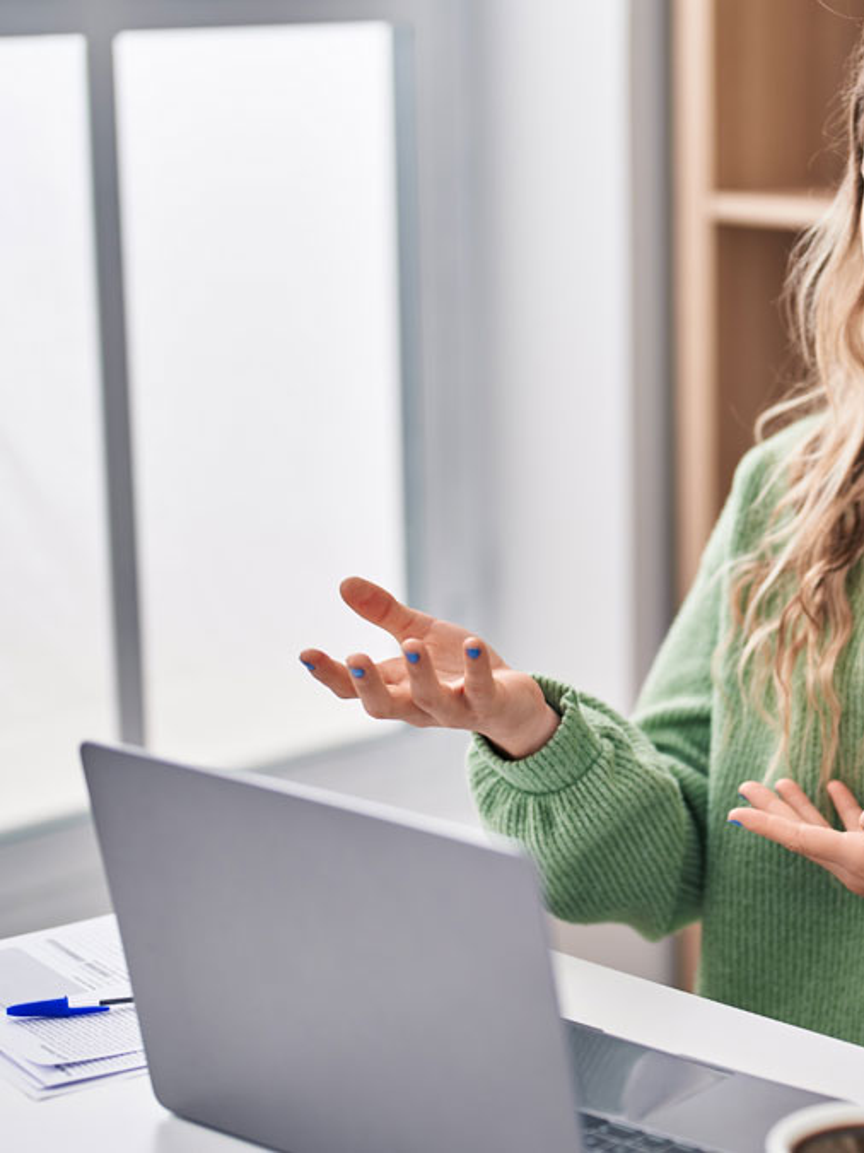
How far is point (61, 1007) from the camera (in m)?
2.636
